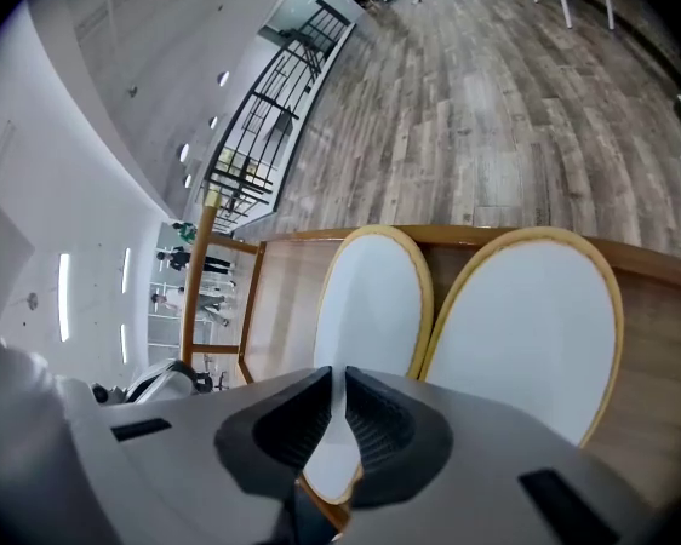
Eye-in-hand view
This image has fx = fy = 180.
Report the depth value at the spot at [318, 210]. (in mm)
1574 mm
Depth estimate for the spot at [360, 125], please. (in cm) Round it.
138 cm
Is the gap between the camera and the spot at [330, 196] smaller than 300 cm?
yes
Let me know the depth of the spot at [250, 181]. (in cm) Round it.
242 cm
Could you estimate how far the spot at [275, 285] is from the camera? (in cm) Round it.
29 cm
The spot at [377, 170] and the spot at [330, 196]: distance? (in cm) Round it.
48 cm
